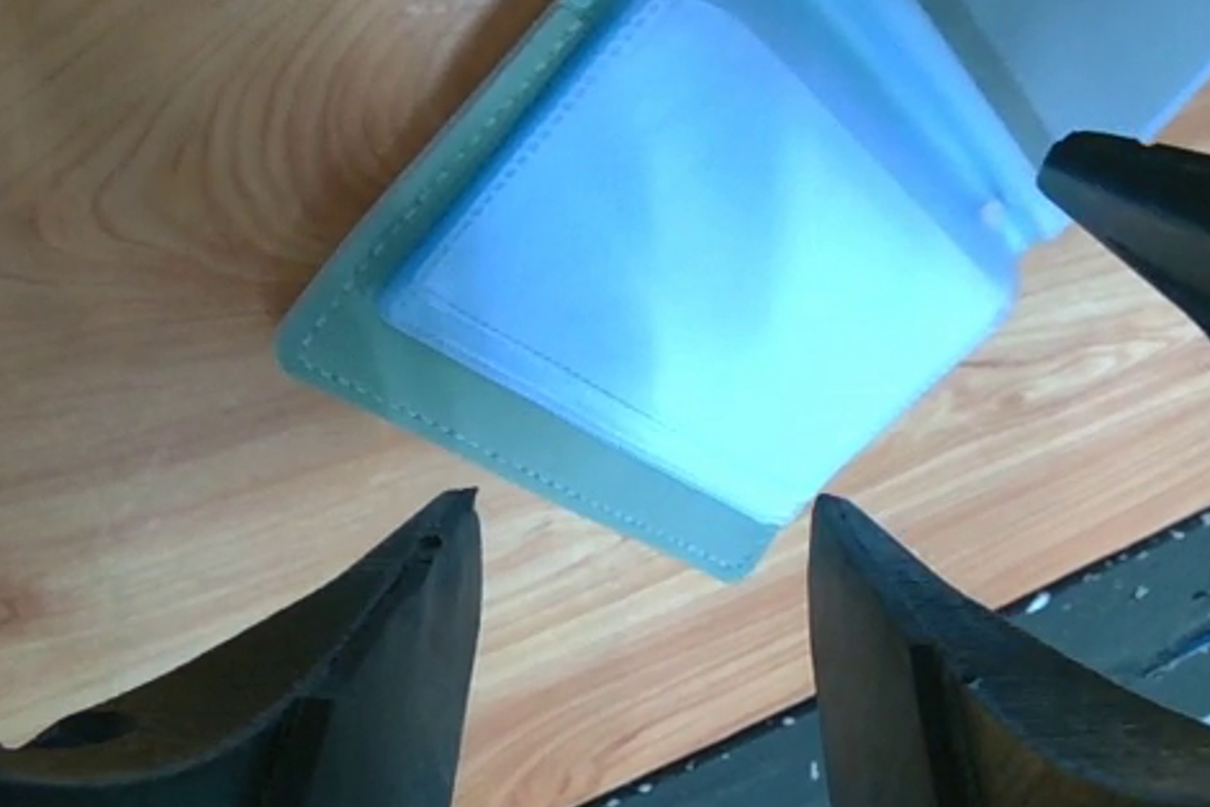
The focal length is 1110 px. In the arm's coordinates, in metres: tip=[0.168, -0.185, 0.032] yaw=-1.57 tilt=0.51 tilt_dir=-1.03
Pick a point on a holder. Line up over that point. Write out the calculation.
Holder: at (748, 230)
Going straight down, the gripper lands at: (576, 415)
Error right in the picture ≈ 0.026 m
Error up in the picture ≈ 0.027 m
Picture right, in the arm's axes = (cos(yaw), sin(yaw)) = (cos(-1.57), sin(-1.57)) = (0.001, -1.000)
Picture up, in the arm's axes = (-sin(yaw), cos(yaw)) = (1.000, 0.001)
Move = error right × picture right + error up × picture up = 0.026 × (0.001, -1.000) + 0.027 × (1.000, 0.001) = (0.027, -0.026) m
Target = tip + move = (0.168, -0.185) + (0.027, -0.026) = (0.195, -0.211) m
Length of the move = √(0.027² + (-0.026)²) = 0.037 m
Lined up to begin with (within 0.02 m)? 0.037 ≥ 0.02, so no
